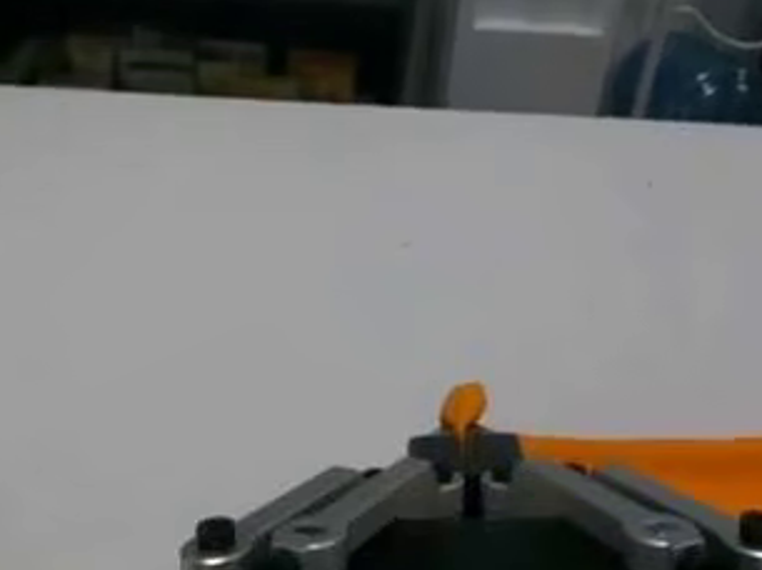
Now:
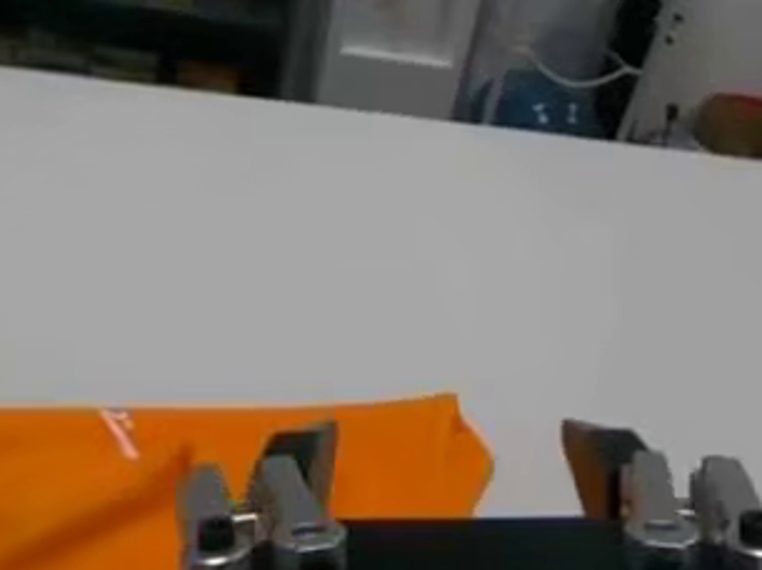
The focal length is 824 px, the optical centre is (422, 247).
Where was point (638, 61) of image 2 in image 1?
out of view
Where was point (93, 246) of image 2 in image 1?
[201, 408]
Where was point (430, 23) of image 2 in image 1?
out of view
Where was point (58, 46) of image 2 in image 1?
[163, 43]
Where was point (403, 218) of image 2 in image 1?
[694, 304]
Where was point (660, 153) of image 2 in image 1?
out of view
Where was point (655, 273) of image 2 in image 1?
out of view
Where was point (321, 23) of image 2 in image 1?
out of view
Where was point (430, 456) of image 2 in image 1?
out of view
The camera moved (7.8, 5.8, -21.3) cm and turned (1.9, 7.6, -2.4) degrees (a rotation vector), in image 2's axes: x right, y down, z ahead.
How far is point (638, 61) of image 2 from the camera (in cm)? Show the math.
Match in image 1: out of view, so can't triangulate
Depth ≈ 191.1 cm
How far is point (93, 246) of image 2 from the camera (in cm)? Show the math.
Match in image 1: (201, 408)
Lens distortion: small
Without the rotation = (201, 408) rotated by (-1.9, -7.6, 2.4) degrees = (69, 433)
Shift in y = 433 − 246 = 187 px
Pixels from centre = 433 − 247 = 186 px
Depth = (focal length × move down − pixels from centre × move ahead) ÷ shift = (824 × 5.8 − 186 × (-21.3)) ÷ 187 = (4779.2 − (-3961.8)) ÷ 187 = 8741 ÷ 187 = 46.7 cm
